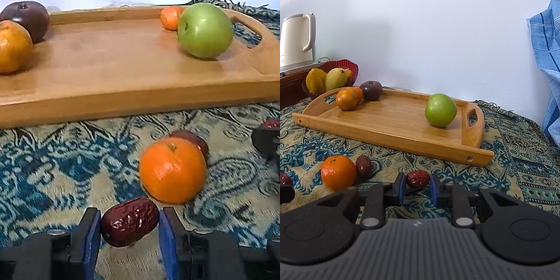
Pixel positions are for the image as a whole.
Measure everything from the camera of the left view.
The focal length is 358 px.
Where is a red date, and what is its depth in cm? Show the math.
Position in the image: (130, 222)
Edges: (120, 203), (138, 239)
Size in pixels = √((138 - 120)² + (239 - 203)²) = 40 px
True size ≈ 1.7 cm
Depth = focal length × true size / size in pixels = 358 × 1.7 / 40 = 15.2 cm
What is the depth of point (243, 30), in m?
0.484
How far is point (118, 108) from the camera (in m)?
0.287
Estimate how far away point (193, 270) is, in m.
0.100
